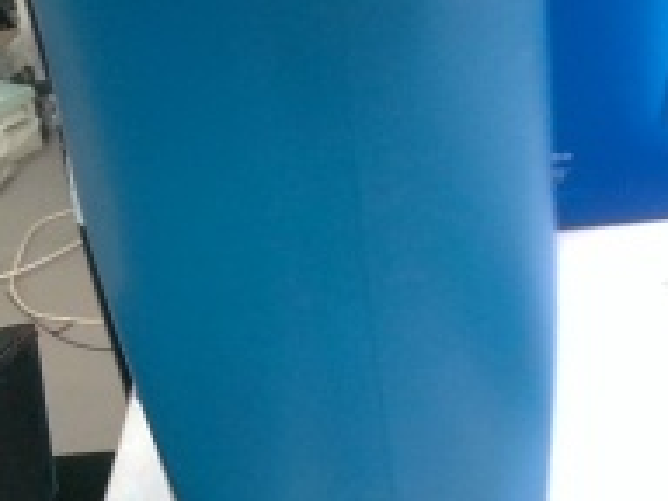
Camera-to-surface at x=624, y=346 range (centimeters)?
Around 29.1 centimeters.
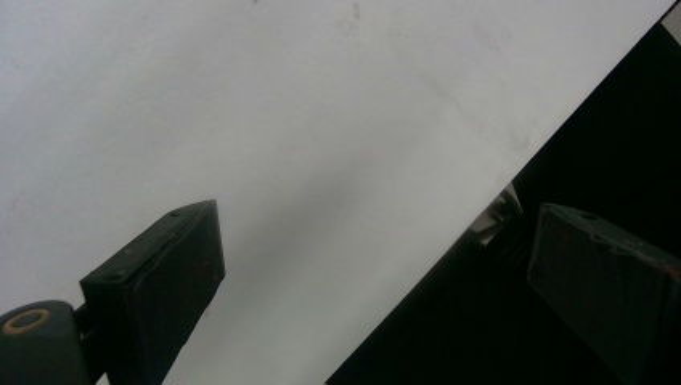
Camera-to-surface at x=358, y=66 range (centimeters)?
Around 19.8 centimeters.
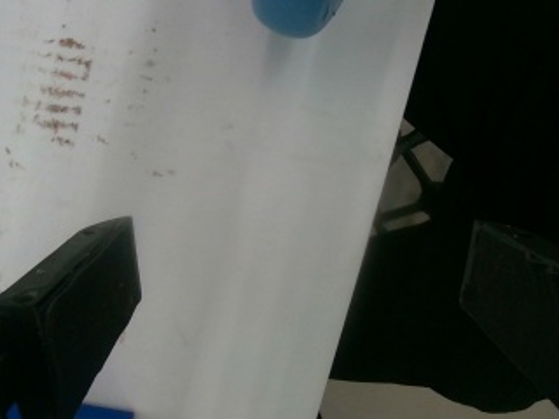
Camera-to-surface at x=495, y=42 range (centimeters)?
Around 45.0 centimeters.
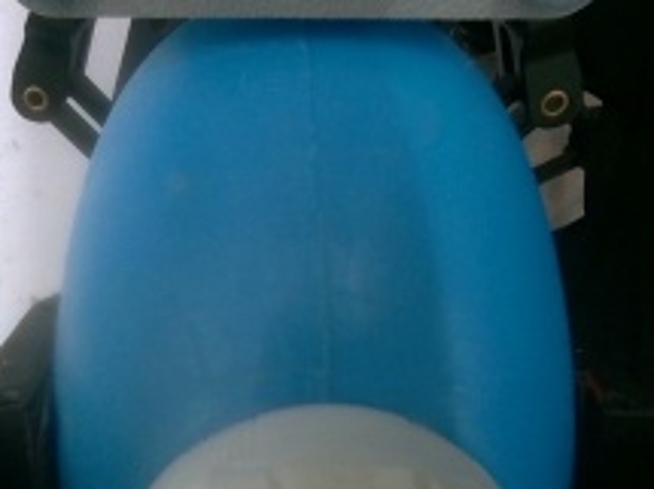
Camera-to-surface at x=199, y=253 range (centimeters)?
Around 6.9 centimeters.
